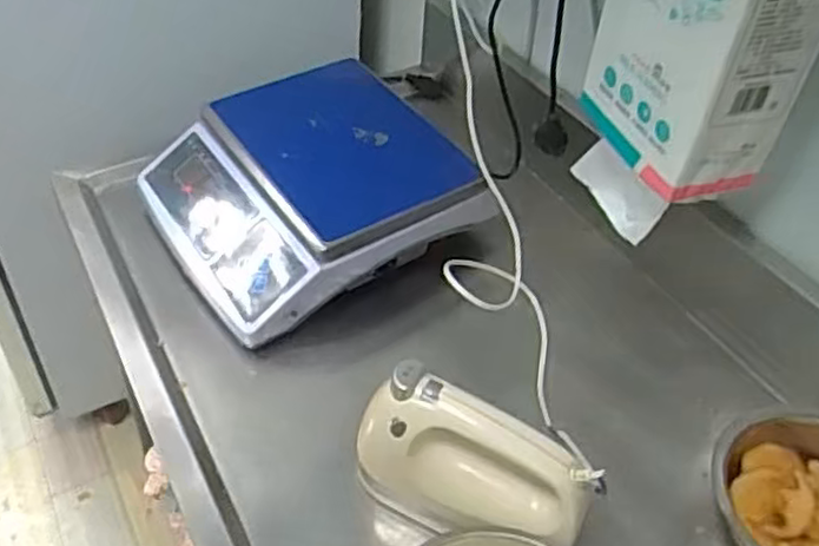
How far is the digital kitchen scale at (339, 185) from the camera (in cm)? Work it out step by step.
Edge pixels: (177, 262), (430, 121)
Actual span ≈ 34.1 cm
Apparent span = √((430 − 177)² + (262 − 121)²) = 290 px
Focal length ≈ 790 px
Depth = focal length × actual span ÷ apparent span = 790 × 34.1 ÷ 290 = 92.9 cm
